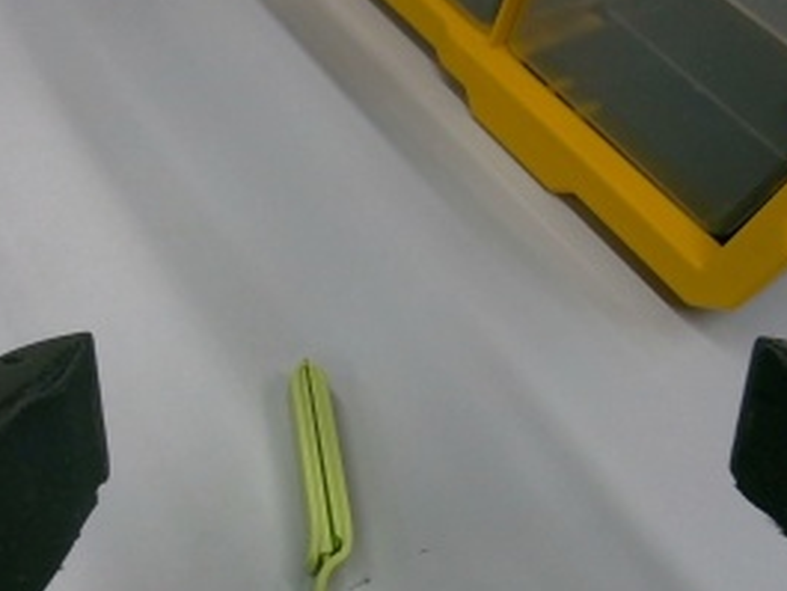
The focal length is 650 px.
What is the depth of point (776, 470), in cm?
8.3
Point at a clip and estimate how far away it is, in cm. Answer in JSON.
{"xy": [322, 476], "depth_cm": 16.7}
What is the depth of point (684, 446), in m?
0.204
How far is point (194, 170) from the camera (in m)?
0.233
